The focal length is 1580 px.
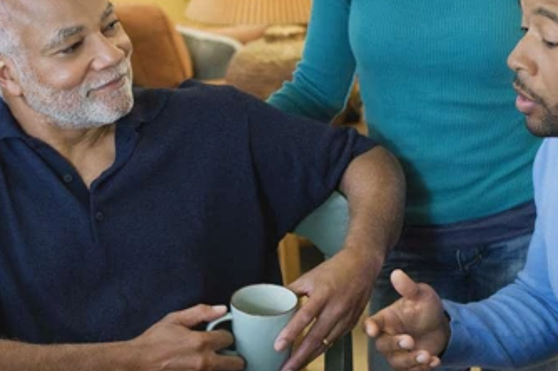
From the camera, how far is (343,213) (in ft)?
7.26

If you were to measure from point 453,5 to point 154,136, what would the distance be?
453 millimetres

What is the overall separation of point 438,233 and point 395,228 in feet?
0.47

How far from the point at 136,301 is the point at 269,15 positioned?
86.8 inches

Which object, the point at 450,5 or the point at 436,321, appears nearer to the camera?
the point at 436,321

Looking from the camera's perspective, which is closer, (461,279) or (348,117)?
(461,279)

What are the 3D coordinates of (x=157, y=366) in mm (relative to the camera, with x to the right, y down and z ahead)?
(-146, 218, 1905)

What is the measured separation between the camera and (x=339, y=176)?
7.23 ft

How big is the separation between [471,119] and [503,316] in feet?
1.25

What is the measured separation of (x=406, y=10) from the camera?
2218 millimetres

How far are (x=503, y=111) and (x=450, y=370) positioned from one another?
38 centimetres

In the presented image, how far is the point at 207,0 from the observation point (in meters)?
4.26

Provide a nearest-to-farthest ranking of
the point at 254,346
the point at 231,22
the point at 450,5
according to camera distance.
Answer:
the point at 254,346, the point at 450,5, the point at 231,22

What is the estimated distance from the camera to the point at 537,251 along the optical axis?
198 cm

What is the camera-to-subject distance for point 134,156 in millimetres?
2100

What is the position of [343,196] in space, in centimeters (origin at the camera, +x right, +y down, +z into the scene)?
(9, 1, 221)

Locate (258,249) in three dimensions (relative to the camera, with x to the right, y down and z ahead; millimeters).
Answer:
(-29, 89, 2189)

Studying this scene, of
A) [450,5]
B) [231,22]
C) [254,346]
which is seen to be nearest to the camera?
[254,346]

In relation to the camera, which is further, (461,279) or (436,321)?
(461,279)

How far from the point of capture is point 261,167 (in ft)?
7.22

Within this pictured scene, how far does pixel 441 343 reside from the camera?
1.86m

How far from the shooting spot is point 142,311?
206cm

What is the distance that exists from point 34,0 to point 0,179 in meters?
0.24
